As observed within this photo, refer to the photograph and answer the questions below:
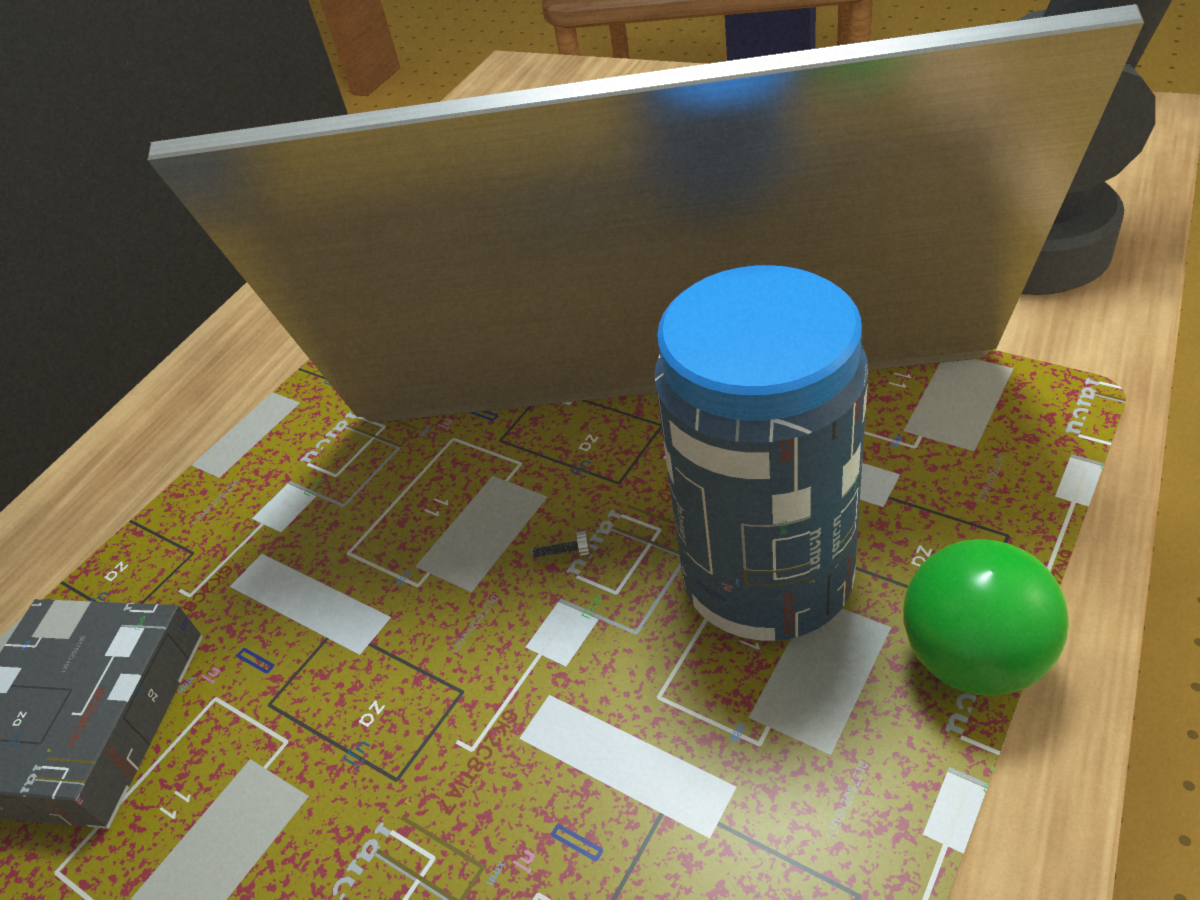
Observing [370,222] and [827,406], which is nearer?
[827,406]

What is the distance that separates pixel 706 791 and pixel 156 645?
23.5 cm

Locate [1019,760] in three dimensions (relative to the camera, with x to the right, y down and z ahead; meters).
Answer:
(0.151, 0.112, 0.355)

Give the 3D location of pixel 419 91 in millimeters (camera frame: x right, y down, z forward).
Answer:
(-409, -811, 2225)

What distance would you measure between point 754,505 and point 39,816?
30.4 cm

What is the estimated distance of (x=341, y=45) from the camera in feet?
7.12

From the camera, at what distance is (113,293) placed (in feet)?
2.61

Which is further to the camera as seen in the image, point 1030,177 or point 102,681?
point 102,681

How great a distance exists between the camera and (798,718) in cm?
37.6

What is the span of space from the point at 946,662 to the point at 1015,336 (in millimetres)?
230

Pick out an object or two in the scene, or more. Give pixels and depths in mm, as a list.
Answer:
- ball (985, 617): 336 mm
- bolt (565, 547): 441 mm

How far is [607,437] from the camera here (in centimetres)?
49.7

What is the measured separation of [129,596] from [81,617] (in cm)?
4.0

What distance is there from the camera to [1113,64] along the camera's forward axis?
12.68 inches

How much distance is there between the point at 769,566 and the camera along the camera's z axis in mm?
360

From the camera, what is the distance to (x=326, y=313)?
0.43m

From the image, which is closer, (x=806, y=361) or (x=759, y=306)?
(x=806, y=361)

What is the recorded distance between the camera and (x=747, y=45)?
187.0 cm
